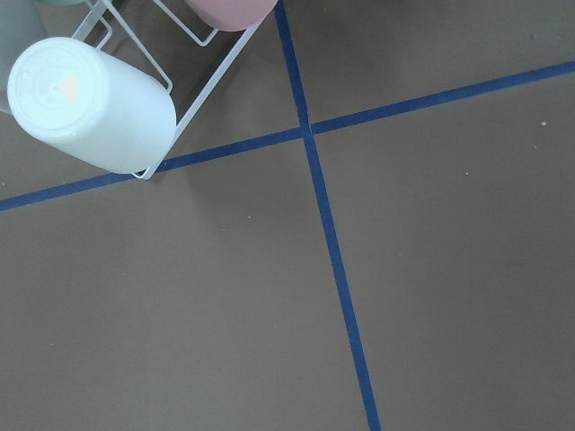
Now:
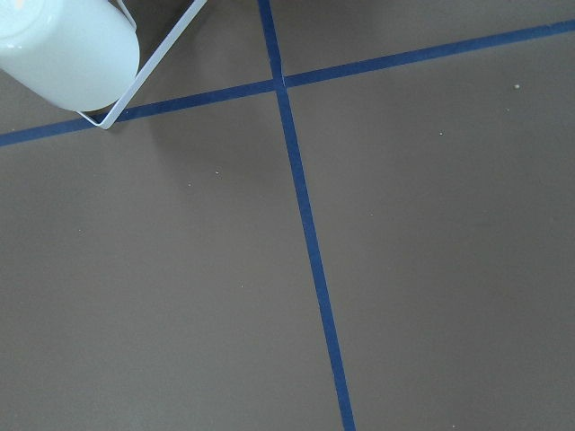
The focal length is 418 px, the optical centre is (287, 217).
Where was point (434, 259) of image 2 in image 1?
[464, 297]
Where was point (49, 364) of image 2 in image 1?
[99, 397]
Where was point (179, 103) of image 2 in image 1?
[213, 153]
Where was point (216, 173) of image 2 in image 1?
[249, 217]
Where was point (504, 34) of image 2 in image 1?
[528, 73]
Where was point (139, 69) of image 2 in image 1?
[177, 123]
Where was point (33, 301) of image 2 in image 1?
[84, 339]
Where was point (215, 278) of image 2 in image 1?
[249, 317]
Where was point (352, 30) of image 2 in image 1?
[376, 76]
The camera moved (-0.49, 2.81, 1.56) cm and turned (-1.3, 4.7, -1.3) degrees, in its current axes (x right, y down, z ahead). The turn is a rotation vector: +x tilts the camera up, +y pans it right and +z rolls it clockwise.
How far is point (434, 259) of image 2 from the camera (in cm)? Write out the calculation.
In image 1: (464, 297)
Lens distortion: small
Without the rotation = (464, 297) rotated by (1.3, -4.7, 1.3) degrees = (423, 288)
Disparity in y = 288 - 259 = 29 px
Pixels from centre = 288 - 217 = 71 px
Depth = (focal length * move down - pixels from centre * move ahead) / disparity = (418 * 2.81 - 71 * 1.56) / 29 = (1174.58 - 110.76) / 29 = 1063.82 / 29 = 36.7 cm
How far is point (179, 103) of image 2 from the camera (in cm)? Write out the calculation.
In image 1: (213, 153)
Lens distortion: small
Without the rotation = (213, 153) rotated by (1.3, -4.7, 1.3) degrees = (178, 140)
Disparity in y = 140 - 103 = 37 px
Pixels from centre = 140 - 217 = -77 px
Depth = (focal length * move down - pixels from centre * move ahead) / disparity = (418 * 2.81 - (-77) * 1.56) / 37 = (1174.58 - (-120.12)) / 37 = 1294.7 / 37 = 35.0 cm
